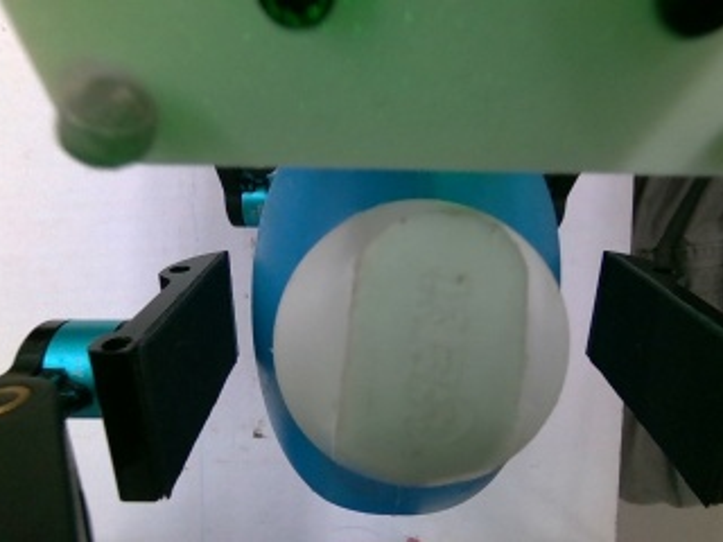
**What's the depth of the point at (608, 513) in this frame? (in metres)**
0.352 m

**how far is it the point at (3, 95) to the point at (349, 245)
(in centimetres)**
36.8 cm

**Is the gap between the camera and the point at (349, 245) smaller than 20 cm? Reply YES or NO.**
YES

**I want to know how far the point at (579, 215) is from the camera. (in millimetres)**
338 mm

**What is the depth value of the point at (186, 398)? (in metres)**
0.084 m

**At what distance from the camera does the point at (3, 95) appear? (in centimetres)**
33.2 cm

